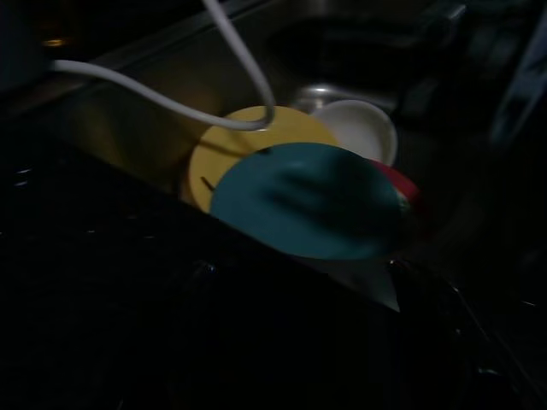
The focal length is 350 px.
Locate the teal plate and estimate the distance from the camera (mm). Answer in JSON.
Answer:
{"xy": [307, 210], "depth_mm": 384}

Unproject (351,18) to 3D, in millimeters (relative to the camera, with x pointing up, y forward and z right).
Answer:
(292, 533, 117)

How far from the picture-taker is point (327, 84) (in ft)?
1.958

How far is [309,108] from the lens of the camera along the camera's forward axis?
1.896ft

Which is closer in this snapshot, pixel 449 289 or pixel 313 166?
pixel 449 289

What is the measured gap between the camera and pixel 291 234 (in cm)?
36.0

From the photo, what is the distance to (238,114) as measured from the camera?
0.480 meters

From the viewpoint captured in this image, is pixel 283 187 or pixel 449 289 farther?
pixel 283 187

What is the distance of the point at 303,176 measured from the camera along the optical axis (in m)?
0.423

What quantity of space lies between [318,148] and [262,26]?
195 mm

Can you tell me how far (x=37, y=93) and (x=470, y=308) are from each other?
36.0 centimetres

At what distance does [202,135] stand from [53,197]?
30.6 cm

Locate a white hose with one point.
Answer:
(155, 99)

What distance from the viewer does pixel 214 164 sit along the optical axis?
453 mm

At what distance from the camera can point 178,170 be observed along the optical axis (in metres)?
0.455

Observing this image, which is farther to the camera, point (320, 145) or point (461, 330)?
point (320, 145)

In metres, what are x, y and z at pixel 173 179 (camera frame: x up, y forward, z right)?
(0.034, 0.454, -0.135)

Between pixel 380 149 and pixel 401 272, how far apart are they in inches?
16.16

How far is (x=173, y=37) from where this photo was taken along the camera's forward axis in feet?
1.321
